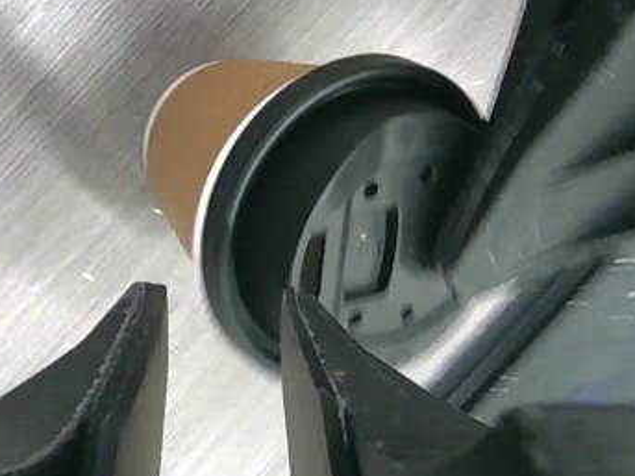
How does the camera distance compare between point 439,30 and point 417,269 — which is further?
point 439,30

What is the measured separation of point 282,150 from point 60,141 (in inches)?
4.05

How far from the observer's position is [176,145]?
208 mm

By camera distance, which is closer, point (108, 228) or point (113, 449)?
point (113, 449)

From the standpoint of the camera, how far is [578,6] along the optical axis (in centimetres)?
15.0

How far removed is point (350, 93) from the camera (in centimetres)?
17.4

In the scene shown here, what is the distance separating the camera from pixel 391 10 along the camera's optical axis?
11.07 inches

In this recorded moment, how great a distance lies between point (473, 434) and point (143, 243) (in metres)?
0.206

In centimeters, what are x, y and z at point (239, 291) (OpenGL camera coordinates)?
(-1.9, -1.3, -17.7)

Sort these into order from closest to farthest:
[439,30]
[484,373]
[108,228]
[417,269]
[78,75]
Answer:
[417,269]
[78,75]
[108,228]
[439,30]
[484,373]

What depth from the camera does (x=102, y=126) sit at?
0.241m

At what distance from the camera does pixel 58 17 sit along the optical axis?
22.1 cm

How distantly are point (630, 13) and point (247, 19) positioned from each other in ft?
0.482

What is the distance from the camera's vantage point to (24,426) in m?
0.074

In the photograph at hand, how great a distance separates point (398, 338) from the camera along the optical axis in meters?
0.193

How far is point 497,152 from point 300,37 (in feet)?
0.394

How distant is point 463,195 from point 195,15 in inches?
4.70

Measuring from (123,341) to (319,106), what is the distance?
0.281 ft

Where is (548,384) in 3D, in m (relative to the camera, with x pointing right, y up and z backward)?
(0.125, -0.080, -0.415)

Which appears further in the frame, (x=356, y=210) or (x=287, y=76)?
(x=287, y=76)

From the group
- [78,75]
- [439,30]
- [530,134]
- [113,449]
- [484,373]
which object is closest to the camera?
[113,449]

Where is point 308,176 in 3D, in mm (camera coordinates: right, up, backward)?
(-2, 14, -164)

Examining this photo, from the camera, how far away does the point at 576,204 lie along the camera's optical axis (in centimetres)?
17.3
